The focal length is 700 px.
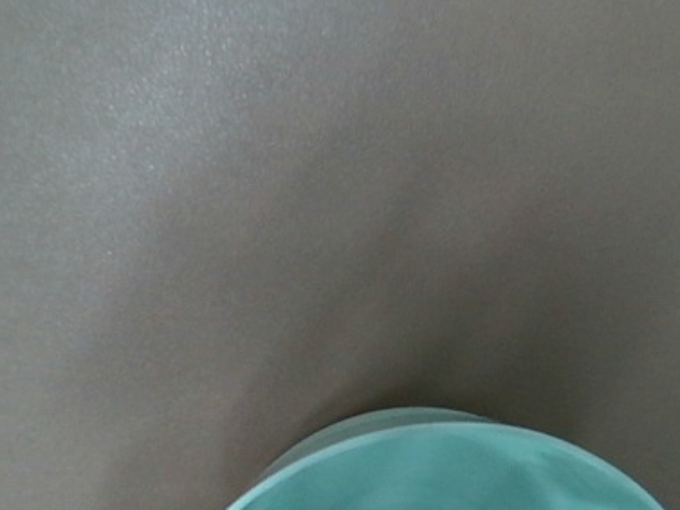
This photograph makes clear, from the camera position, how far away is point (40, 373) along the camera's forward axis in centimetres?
16.2

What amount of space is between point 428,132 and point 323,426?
0.07 meters

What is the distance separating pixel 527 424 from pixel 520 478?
0.047ft

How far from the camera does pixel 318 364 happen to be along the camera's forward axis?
0.547 ft

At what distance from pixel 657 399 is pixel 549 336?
3.4cm

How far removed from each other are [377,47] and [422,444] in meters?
0.09

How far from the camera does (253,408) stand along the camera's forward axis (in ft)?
0.55

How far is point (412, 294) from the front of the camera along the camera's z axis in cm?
16.6

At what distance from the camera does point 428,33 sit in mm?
161

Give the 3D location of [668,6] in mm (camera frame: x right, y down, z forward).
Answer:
(75, -56, 164)

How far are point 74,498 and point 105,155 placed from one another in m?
0.08

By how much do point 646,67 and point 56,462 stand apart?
0.549 feet

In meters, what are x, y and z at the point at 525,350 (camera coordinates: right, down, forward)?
(0.046, 0.024, 0.170)

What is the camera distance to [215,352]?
0.17 m

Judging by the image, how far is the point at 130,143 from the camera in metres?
0.16

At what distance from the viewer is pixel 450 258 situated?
0.17 m

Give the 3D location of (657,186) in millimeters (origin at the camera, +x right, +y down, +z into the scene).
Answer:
(76, -16, 168)

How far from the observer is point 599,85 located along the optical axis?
6.48 inches
